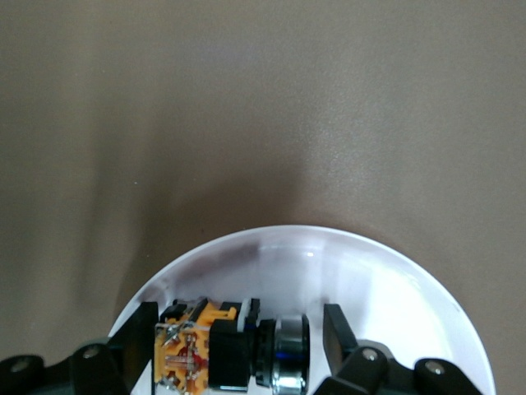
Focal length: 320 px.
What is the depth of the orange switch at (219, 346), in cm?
13.2
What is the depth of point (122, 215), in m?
0.155
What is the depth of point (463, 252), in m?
0.157
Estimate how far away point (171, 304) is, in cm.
14.9
